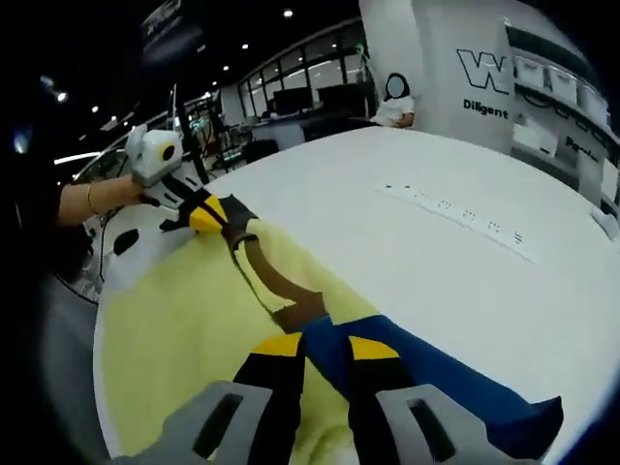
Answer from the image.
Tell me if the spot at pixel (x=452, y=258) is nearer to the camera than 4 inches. No
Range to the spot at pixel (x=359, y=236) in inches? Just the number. 9.5
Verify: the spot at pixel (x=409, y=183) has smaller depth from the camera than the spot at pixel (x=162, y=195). No
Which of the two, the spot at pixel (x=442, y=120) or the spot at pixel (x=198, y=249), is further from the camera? spot at pixel (x=442, y=120)
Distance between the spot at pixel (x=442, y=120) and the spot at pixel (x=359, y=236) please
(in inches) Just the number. 96.7
